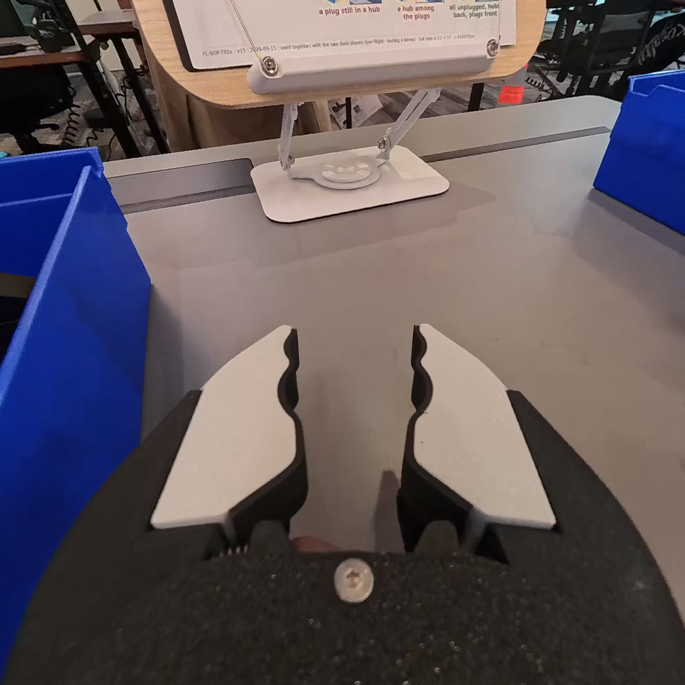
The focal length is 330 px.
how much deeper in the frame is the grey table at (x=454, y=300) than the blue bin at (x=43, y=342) Around 0.142m.
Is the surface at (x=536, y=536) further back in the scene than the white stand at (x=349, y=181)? No.
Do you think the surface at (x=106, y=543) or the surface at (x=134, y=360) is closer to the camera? The surface at (x=106, y=543).
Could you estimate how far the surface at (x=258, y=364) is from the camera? Around 0.103m.
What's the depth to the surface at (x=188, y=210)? Around 0.394m.
